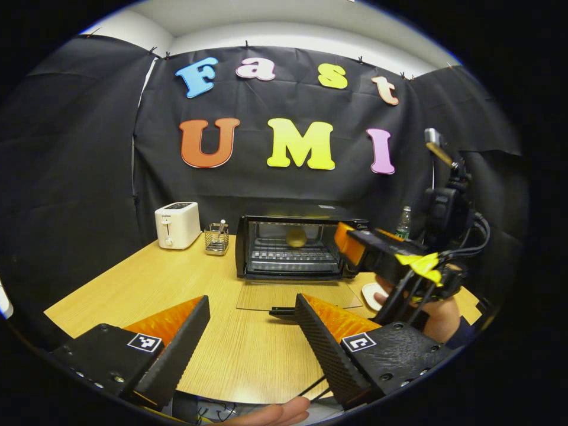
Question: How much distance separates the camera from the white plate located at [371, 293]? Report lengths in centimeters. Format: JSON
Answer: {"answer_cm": 40.8}

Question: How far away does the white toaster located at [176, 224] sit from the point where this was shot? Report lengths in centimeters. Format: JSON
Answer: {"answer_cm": 58.3}

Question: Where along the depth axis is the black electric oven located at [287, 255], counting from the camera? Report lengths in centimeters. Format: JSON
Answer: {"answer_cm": 53.8}

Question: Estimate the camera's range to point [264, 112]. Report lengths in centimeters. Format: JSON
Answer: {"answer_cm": 86.9}

